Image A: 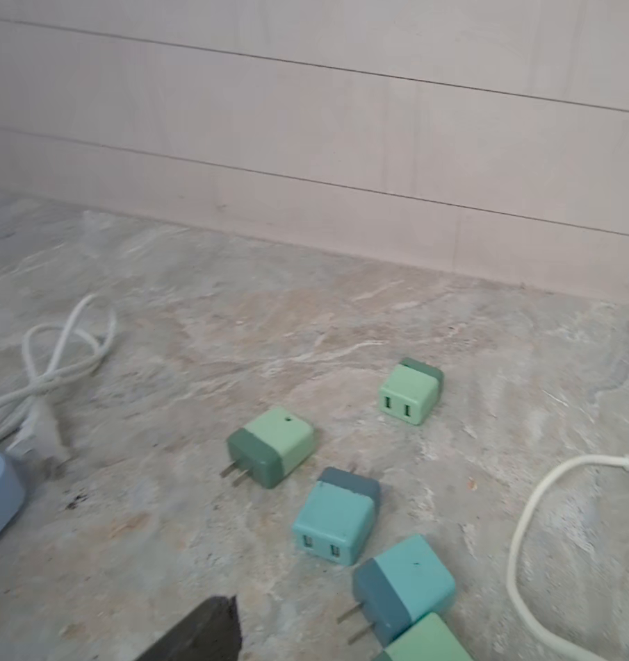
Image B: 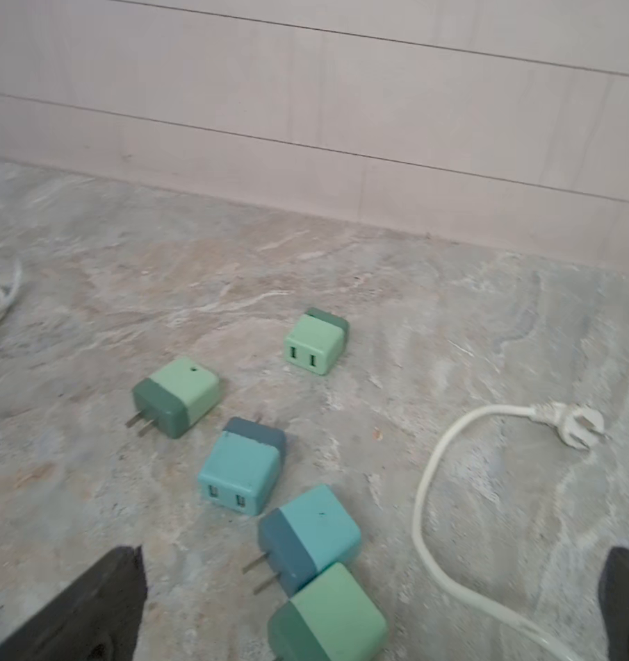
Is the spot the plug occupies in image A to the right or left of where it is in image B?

right

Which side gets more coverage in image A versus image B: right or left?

left

